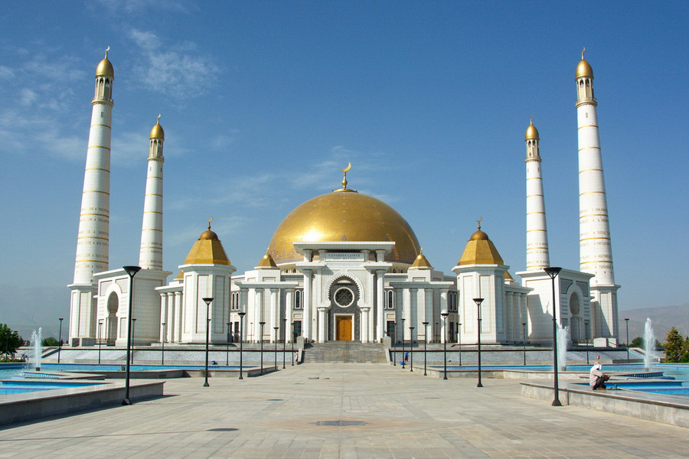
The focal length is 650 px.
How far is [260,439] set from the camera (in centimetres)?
1012

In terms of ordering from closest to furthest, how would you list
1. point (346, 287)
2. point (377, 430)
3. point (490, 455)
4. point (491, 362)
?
1. point (490, 455)
2. point (377, 430)
3. point (491, 362)
4. point (346, 287)

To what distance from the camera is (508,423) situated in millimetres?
12156

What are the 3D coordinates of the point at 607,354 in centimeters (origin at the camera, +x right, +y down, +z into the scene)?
(1807, 860, 4484)

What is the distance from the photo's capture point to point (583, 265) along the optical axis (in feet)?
183

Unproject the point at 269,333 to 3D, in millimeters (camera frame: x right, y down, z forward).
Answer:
(-6064, 8403, 52469)

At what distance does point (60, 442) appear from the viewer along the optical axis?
9.95 metres

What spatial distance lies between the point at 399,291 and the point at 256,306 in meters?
11.7

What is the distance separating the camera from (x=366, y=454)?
8.89 metres

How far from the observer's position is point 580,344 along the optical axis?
54.1m

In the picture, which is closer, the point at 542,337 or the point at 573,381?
the point at 573,381

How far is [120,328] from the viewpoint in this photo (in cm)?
5462

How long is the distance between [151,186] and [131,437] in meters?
53.1

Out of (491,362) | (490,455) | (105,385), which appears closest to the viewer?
(490,455)

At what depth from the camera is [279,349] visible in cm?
4197

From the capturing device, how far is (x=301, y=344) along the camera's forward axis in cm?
4250

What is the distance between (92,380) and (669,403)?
16.8 m

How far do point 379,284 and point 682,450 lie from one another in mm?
40390

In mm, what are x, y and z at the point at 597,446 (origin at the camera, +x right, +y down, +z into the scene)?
(3693, 3168, 9523)

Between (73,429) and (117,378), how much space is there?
12994 mm

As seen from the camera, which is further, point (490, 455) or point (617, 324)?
point (617, 324)

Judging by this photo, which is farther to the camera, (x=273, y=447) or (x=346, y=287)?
(x=346, y=287)

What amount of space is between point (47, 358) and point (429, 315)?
93.5 feet
